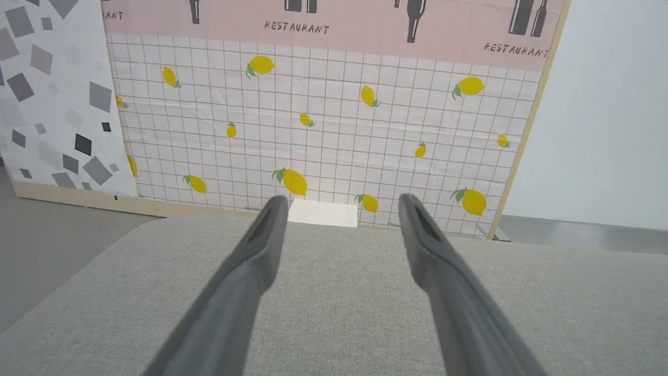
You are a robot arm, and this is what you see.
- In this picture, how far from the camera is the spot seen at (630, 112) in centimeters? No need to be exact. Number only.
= 94
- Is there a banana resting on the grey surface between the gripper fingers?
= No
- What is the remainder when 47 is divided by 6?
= 5
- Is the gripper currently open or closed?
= Open
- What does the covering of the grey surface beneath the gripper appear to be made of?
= Woven fabric
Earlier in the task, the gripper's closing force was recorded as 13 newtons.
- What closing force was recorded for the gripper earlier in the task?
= 13 newtons
